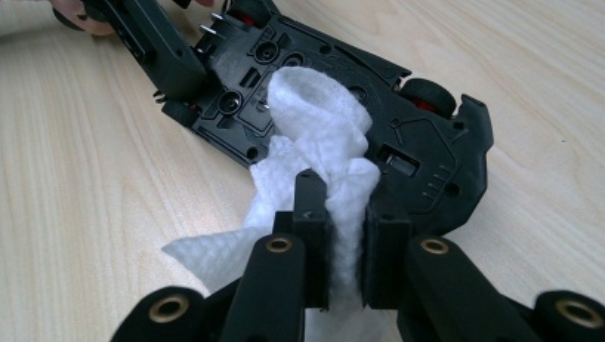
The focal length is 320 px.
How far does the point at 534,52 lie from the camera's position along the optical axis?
6.75 inches

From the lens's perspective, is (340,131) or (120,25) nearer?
(340,131)

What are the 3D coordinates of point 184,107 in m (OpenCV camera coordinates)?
(-0.051, -0.027, 0.139)

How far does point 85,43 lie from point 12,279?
0.554 ft

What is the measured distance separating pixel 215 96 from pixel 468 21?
158 millimetres

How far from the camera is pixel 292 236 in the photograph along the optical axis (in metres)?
0.070

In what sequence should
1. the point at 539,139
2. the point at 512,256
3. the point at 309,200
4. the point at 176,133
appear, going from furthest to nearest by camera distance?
the point at 176,133 → the point at 539,139 → the point at 512,256 → the point at 309,200

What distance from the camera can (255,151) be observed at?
0.452 feet

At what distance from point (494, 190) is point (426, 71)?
7.5cm

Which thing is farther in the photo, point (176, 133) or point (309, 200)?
point (176, 133)

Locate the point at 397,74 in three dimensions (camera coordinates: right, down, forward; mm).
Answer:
(32, -32, 108)

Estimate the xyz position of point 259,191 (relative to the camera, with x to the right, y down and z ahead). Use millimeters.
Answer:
(-13, 6, 97)

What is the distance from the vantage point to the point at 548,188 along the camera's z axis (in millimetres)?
133

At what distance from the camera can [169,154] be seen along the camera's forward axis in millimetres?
169

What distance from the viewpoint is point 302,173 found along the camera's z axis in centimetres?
9.1

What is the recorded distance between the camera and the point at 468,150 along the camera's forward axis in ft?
0.300

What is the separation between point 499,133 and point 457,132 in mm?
73

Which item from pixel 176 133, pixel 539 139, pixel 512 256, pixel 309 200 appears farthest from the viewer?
pixel 176 133

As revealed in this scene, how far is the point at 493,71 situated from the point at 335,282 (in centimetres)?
15.2

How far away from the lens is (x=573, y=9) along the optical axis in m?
0.184

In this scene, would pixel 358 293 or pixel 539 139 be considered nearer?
pixel 358 293

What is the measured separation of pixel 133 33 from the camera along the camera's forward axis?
0.128 meters

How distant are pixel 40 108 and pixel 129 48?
114mm
